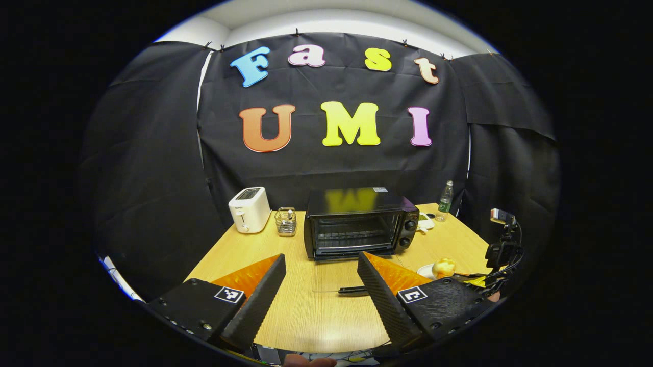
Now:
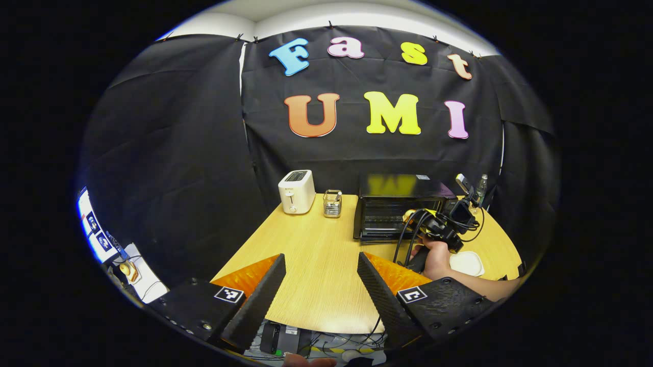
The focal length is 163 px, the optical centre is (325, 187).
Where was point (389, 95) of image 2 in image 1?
[347, 105]
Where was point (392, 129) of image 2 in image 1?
[349, 141]
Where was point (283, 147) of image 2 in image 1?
[237, 162]
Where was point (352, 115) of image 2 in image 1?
[307, 127]
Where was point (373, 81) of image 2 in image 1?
[331, 90]
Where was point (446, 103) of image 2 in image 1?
[409, 109]
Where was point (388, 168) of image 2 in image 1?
[345, 182]
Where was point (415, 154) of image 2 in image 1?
[374, 165]
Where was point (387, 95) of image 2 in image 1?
[345, 104]
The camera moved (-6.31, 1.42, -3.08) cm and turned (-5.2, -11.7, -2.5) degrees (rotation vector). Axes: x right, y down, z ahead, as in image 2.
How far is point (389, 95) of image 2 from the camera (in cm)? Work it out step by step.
In image 1: (347, 105)
Lens distortion: too large to triangulate
Estimated depth ≈ 73.7 cm
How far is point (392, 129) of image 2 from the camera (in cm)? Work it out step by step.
In image 1: (349, 141)
Lens distortion: too large to triangulate
Estimated depth ≈ 82.3 cm
